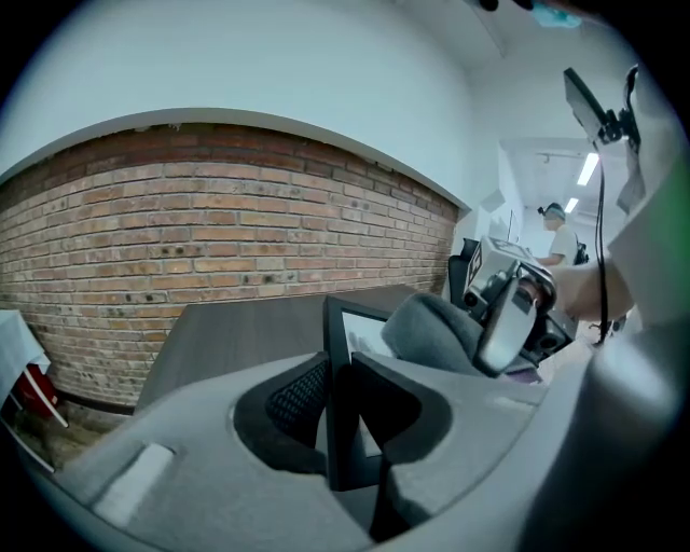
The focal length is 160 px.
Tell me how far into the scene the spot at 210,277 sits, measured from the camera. 21.1 in
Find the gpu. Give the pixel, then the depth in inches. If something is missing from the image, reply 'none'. none
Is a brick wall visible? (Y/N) Y
